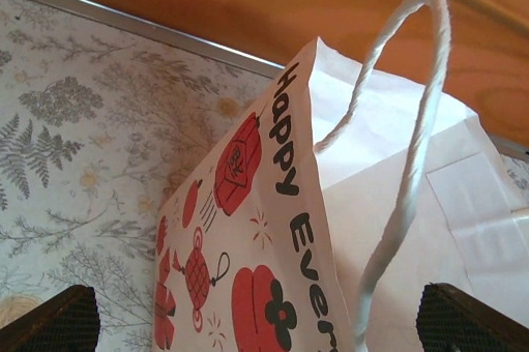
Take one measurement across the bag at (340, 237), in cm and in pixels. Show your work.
Real span ≈ 26.3 cm
Edge pixels: (155, 314), (502, 170)
Apparent span = sqrt((502 - 155)^2 + (314 - 170)^2) = 376 px
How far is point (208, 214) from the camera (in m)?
0.252
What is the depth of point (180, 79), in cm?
47.1
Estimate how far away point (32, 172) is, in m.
0.358
